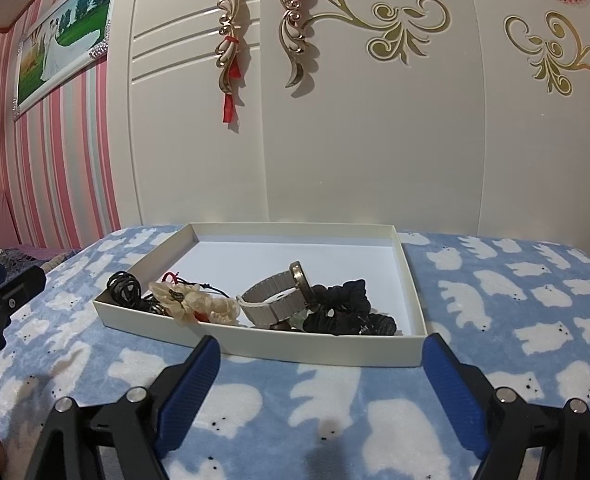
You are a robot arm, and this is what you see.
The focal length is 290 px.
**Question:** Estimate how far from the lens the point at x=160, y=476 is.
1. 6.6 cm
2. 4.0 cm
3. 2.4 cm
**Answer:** 2

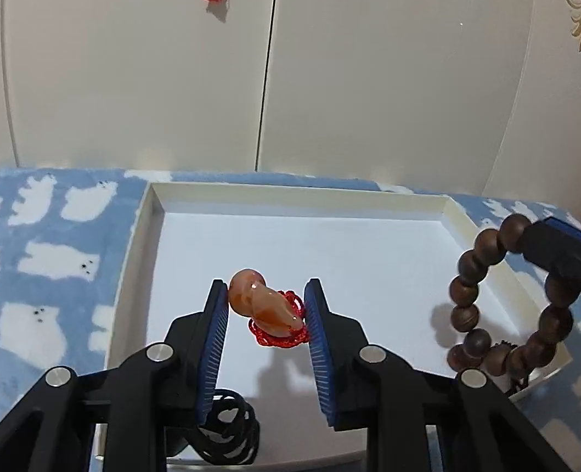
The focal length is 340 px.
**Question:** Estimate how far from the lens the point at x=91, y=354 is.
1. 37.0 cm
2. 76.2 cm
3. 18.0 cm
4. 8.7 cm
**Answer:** 3

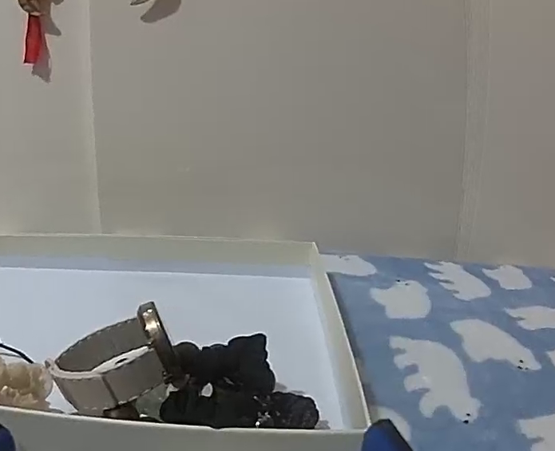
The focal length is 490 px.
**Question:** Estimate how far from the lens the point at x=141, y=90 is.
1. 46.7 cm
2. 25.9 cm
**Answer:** 1

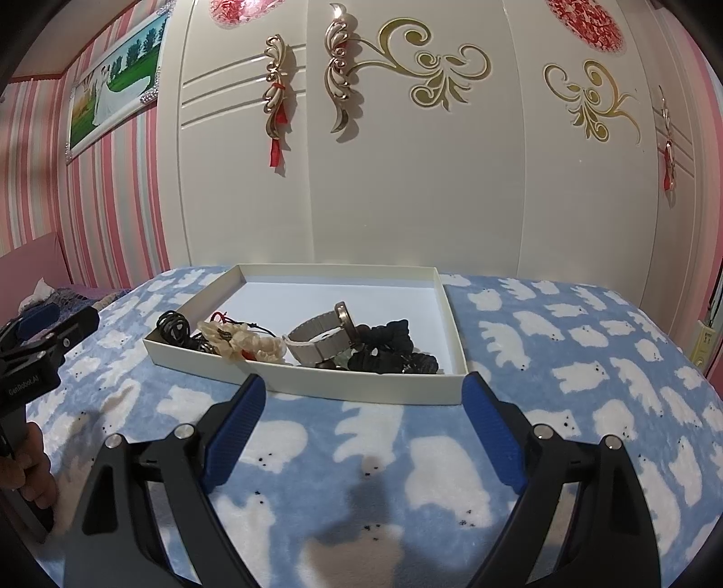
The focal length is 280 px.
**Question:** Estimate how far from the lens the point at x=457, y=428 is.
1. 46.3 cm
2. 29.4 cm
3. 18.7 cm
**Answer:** 3

